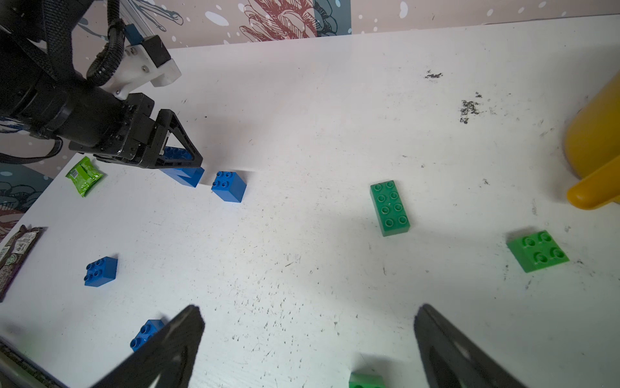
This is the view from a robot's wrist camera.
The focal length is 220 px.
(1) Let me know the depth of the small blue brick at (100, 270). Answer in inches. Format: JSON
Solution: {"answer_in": 13.0}
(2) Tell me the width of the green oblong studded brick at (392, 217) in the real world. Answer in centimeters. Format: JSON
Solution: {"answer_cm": 3.4}
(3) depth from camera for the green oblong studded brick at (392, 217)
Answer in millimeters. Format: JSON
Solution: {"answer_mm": 272}
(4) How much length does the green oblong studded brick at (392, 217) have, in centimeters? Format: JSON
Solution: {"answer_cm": 6.6}
